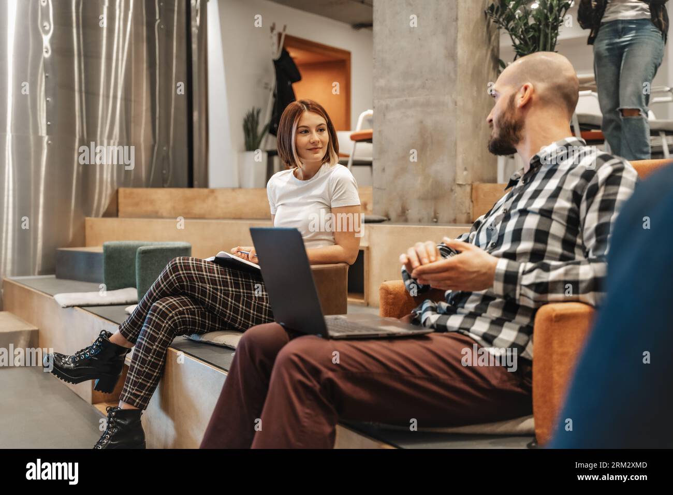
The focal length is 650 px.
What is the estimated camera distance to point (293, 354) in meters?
1.34

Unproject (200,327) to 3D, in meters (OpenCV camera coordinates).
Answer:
(-0.53, 0.31, 2.53)

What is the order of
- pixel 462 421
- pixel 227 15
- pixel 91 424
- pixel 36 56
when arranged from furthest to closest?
pixel 227 15 → pixel 36 56 → pixel 91 424 → pixel 462 421

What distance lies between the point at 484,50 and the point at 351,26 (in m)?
5.43

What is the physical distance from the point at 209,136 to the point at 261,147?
2.40 ft

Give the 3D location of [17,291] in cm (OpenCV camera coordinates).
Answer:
(-240, 33, 493)

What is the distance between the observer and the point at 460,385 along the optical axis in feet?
4.71

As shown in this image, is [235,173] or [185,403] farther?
[235,173]

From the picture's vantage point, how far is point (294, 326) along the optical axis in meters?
1.58

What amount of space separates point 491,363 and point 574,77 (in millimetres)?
785

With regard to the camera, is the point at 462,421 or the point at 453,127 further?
the point at 453,127

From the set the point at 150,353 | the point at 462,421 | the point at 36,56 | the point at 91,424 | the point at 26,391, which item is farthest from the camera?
the point at 36,56

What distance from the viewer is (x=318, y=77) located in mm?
9422

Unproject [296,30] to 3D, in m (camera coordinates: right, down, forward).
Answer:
(-0.51, -2.76, 8.33)

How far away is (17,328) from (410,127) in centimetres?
295

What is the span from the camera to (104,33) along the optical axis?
225 inches

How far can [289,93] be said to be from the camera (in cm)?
754

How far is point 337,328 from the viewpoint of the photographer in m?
1.53

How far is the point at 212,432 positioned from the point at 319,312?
17.4 inches

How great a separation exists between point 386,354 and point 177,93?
18.1 feet

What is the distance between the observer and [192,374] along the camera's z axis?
234cm

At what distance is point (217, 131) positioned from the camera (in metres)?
7.28
